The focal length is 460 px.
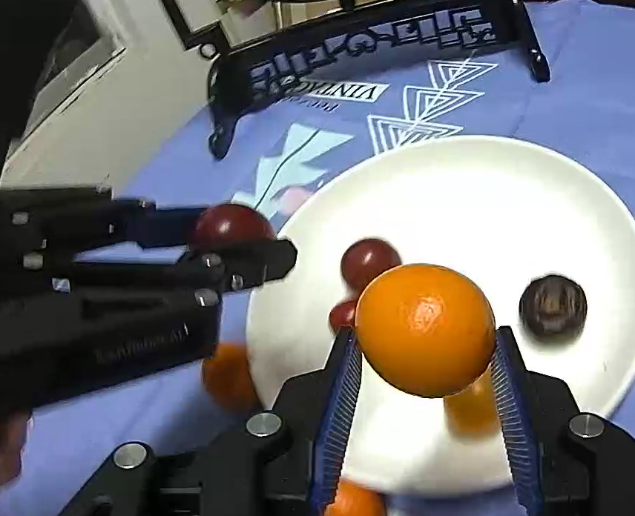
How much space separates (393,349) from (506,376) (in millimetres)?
27

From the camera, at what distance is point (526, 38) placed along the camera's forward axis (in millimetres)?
394

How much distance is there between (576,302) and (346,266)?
14.3 centimetres

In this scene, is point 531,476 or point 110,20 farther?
point 110,20

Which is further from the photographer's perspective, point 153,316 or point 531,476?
point 153,316

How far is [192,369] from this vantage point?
343mm

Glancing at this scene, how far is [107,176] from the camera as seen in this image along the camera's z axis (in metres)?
1.319

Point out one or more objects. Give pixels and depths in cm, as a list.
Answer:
- orange (425, 329): 10.1 cm

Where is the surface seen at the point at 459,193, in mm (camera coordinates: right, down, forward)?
(106, -49, 330)

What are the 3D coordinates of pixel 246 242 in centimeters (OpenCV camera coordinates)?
(-2.8, -0.6, 17.5)

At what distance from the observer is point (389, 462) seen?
0.745 ft

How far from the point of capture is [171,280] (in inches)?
5.32

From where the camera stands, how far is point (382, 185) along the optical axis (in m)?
0.351

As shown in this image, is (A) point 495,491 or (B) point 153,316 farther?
(A) point 495,491

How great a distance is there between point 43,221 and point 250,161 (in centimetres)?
35.4

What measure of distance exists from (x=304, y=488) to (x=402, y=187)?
0.987 ft

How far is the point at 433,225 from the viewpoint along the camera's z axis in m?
0.325

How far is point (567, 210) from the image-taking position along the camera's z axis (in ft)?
0.897
